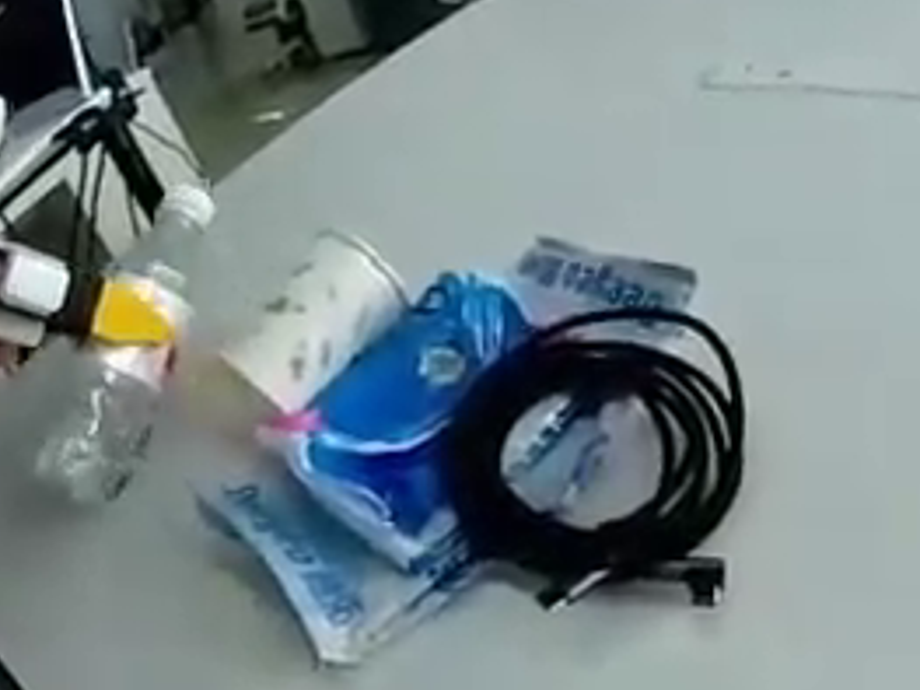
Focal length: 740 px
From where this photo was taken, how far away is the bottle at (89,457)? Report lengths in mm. 331 millimeters
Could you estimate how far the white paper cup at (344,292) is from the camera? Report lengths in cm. 33 centimeters
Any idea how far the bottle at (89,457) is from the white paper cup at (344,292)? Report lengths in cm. 16 centimeters
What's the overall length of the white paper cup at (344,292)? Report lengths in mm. 89 millimeters
